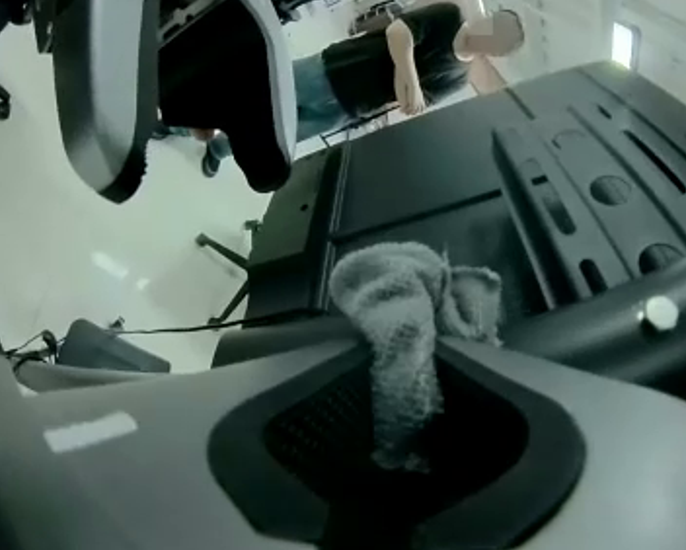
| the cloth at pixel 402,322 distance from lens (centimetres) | 10 |
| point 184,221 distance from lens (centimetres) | 148 |
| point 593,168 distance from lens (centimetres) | 16 |
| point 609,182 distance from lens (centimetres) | 15 |
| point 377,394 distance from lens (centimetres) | 10 |
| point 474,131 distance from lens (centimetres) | 38 |
